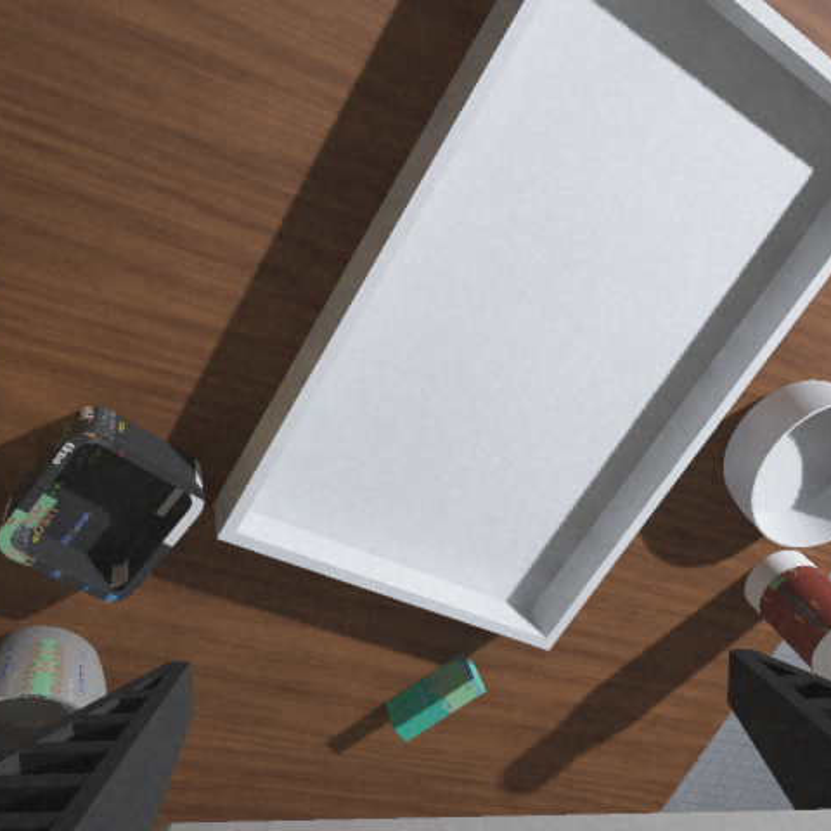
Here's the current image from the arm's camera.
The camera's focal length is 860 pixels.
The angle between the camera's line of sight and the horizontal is 59°.
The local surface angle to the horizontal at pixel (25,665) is 87°.
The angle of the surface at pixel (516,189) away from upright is 90°.
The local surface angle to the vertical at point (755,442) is 4°.
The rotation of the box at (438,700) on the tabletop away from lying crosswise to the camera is 31°.
